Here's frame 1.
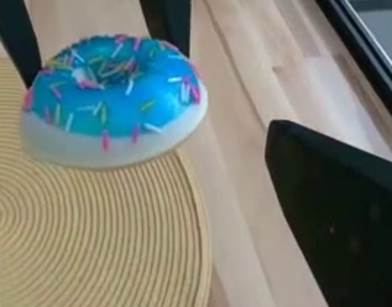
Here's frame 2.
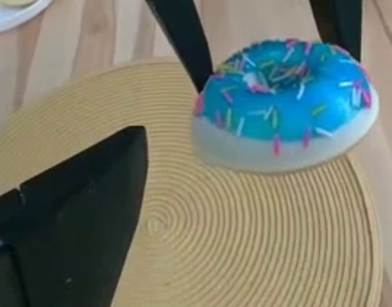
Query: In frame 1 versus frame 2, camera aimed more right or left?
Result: right
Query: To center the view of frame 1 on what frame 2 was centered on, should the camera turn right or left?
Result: left
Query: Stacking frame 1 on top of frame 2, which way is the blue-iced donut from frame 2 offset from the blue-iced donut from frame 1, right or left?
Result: right
